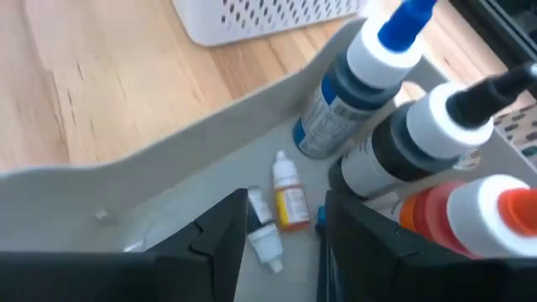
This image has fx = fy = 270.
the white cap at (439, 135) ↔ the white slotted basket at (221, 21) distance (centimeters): 16
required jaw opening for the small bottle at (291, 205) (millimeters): 16
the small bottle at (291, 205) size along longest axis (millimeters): 51
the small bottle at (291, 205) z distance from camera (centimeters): 16
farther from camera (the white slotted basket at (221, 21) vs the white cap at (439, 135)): white slotted basket
